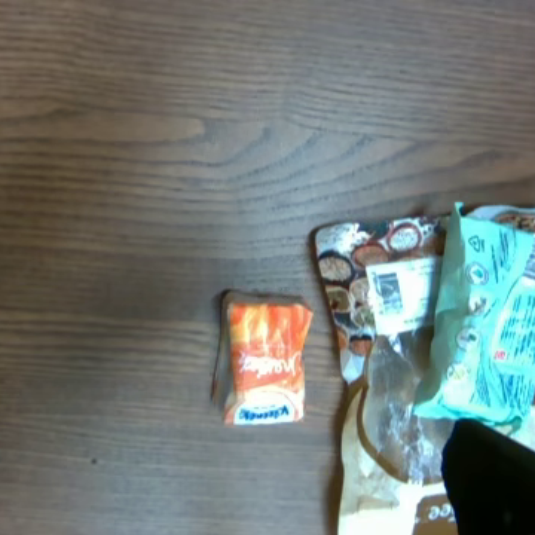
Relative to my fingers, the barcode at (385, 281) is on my right.
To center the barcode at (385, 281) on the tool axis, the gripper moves 10 cm to the right and 6 cm down.
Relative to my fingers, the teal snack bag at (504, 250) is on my right.
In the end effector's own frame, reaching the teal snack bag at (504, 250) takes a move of 16 cm to the right, 3 cm down and 17 cm forward.
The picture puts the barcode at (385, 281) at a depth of 28 cm.
